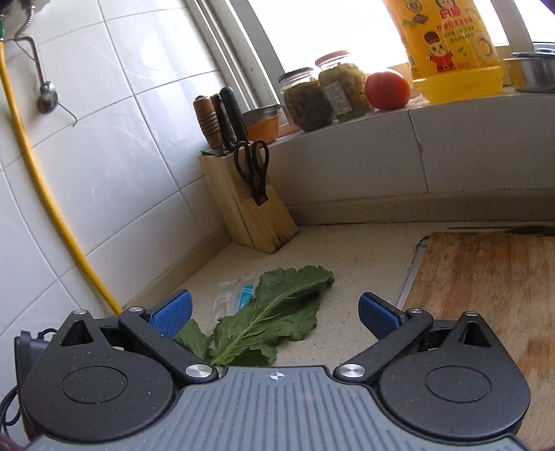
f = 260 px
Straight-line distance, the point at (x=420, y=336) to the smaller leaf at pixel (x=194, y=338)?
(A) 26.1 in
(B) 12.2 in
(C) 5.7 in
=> B
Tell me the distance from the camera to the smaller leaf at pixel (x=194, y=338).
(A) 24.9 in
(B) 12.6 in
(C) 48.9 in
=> B
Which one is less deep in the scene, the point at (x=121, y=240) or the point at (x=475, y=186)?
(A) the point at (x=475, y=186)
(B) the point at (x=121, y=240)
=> A
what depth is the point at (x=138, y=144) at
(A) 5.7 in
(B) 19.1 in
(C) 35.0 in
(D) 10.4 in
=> B
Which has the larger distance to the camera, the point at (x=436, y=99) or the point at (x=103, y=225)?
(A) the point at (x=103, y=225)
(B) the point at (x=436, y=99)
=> A
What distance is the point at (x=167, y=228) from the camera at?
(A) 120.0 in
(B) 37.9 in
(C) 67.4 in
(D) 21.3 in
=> D
